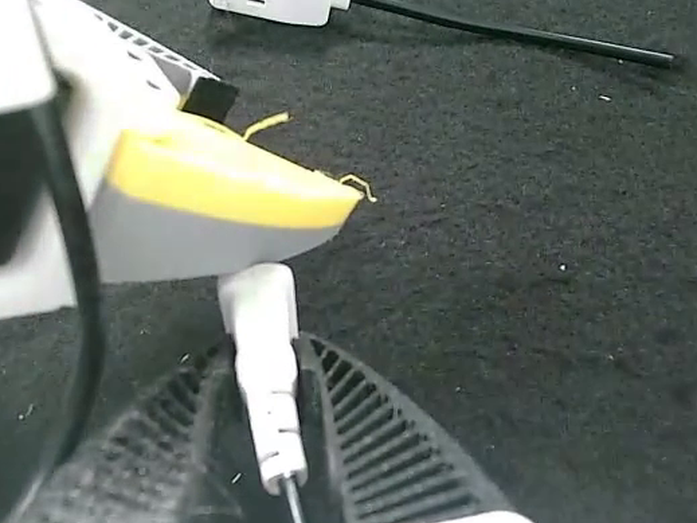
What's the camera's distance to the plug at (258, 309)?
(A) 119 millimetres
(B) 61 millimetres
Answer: (A)
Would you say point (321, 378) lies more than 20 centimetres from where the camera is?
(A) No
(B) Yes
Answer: (A)
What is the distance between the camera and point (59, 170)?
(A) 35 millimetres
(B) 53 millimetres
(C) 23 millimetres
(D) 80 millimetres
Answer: (D)
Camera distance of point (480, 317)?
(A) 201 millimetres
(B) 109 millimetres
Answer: (A)
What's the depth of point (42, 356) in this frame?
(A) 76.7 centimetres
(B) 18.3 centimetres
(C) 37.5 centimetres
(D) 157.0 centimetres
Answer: (B)
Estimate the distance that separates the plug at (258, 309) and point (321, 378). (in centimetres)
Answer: 1.8 centimetres
